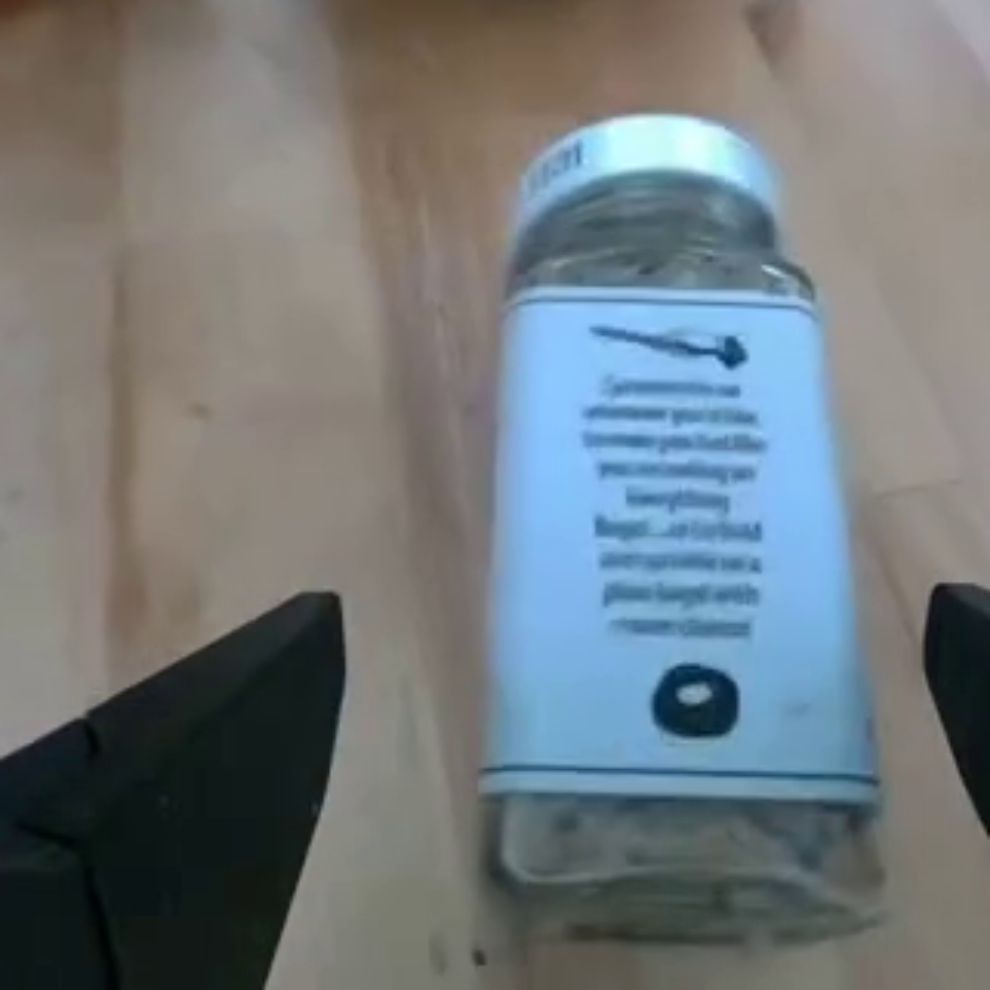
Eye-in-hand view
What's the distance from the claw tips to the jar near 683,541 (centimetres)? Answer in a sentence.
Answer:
The jar near 683,541 is located 1.1 centimetres from the end effector's fingertips.
